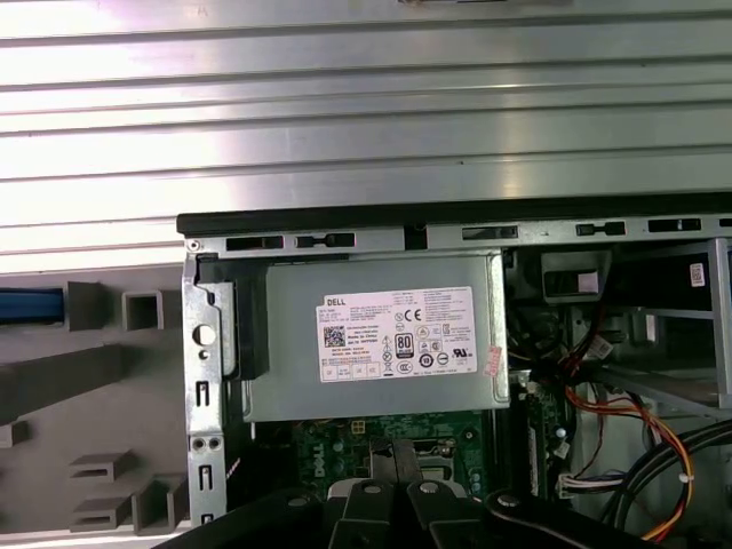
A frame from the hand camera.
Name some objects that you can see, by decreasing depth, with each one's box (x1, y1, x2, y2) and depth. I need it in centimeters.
1. black cable: [506, 303, 541, 361], 36.5 cm
2. green motherboard: [293, 412, 487, 499], 35.6 cm
3. green motherboard: [519, 383, 573, 499], 35.4 cm
4. black cable: [538, 308, 566, 357], 35.0 cm
5. black cable: [642, 424, 657, 452], 33.9 cm
6. black cable: [600, 420, 732, 528], 29.5 cm
7. blue tool: [0, 288, 64, 325], 29.1 cm

